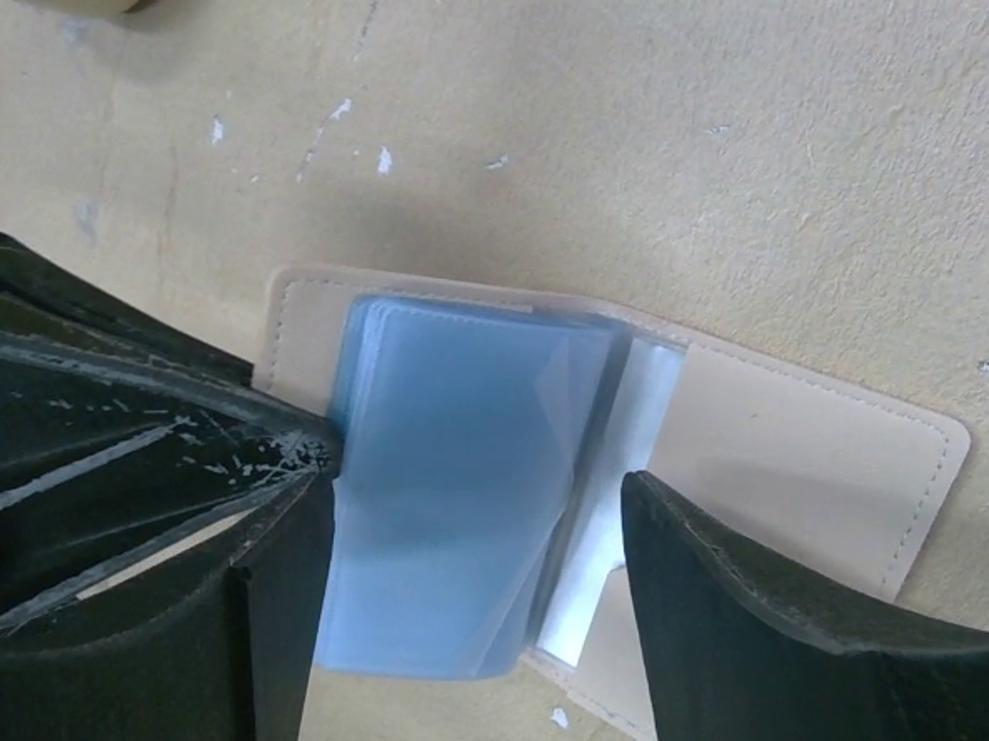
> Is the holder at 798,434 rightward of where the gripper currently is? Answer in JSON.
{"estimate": true}
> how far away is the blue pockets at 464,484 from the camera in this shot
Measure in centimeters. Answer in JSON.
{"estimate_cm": 16}
